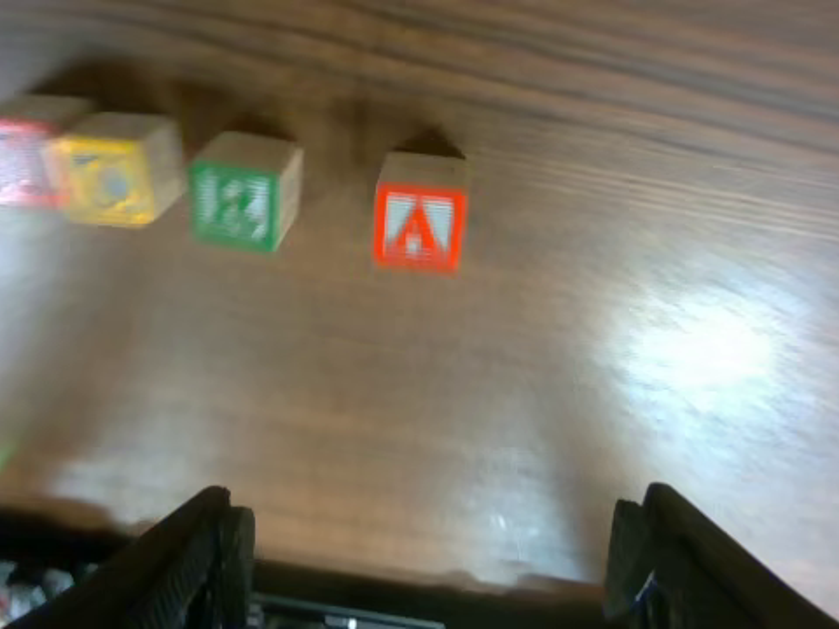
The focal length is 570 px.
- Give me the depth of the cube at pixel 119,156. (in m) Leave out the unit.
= 0.18
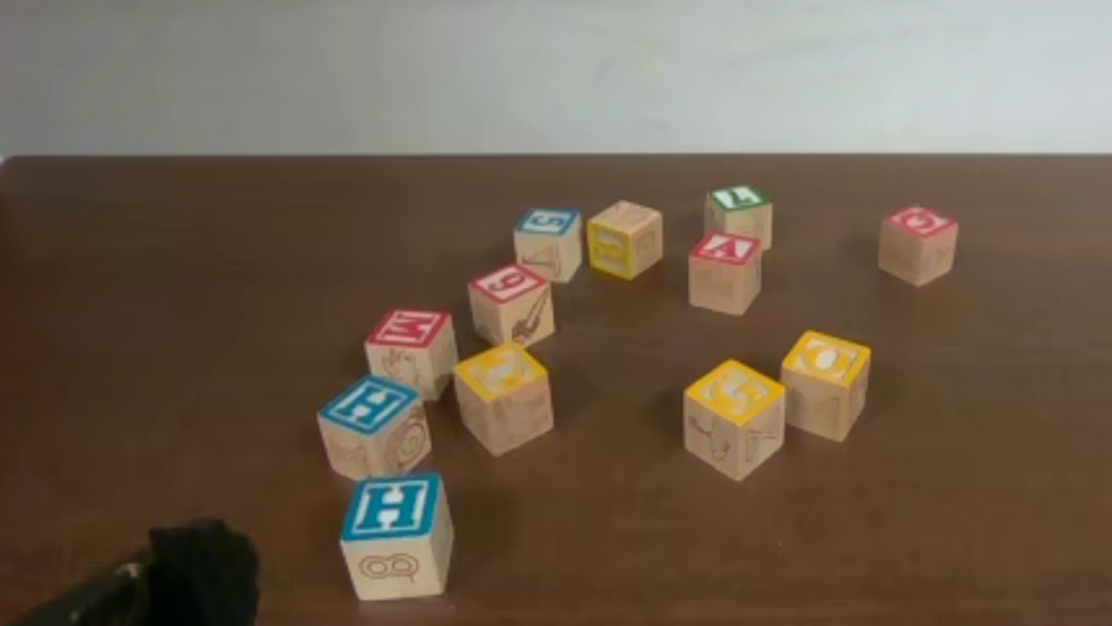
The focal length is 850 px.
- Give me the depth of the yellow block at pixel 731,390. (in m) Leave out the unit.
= 0.34
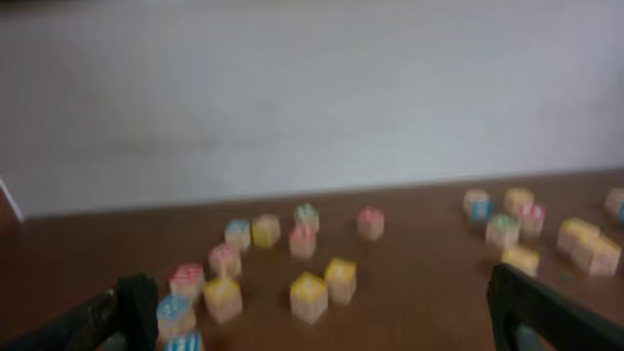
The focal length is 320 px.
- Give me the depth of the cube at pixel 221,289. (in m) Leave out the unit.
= 0.36
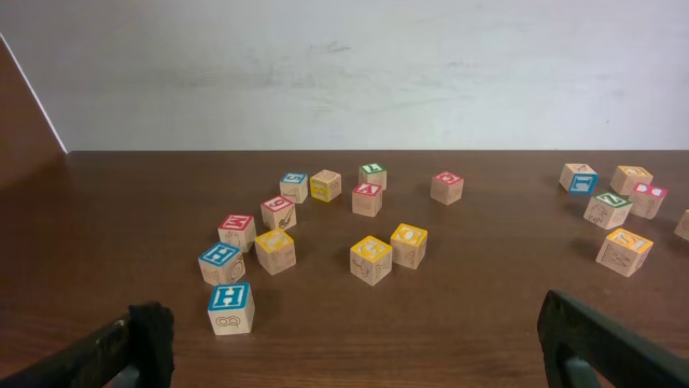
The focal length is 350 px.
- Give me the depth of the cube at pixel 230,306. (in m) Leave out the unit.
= 0.28
